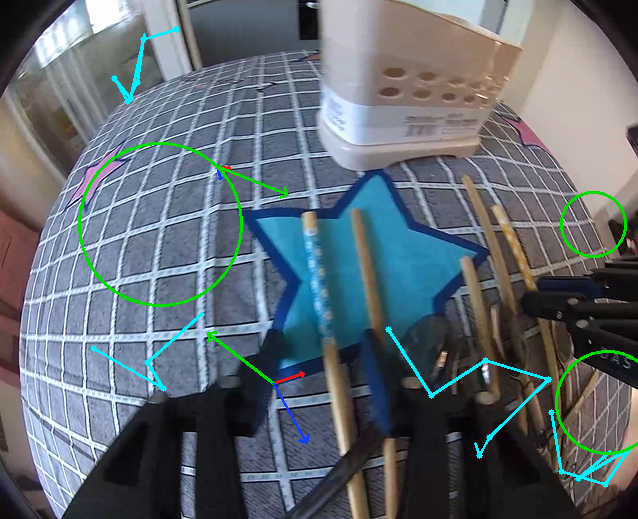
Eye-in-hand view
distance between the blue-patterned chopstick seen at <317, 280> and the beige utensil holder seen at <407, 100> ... 12.9 centimeters.
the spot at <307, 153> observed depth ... 18.2 centimeters.
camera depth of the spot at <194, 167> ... 18.0 centimeters.
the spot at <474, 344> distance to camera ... 12.2 centimeters.
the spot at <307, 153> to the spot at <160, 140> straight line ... 18.2 centimeters.
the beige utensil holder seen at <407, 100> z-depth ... 12.3 centimeters.
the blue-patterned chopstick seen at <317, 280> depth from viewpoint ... 13.8 centimeters.
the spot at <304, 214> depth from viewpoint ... 15.3 centimeters.
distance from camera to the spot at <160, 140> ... 20.5 centimeters.
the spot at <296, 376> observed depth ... 11.8 centimeters.
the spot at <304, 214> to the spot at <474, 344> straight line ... 13.3 centimeters.
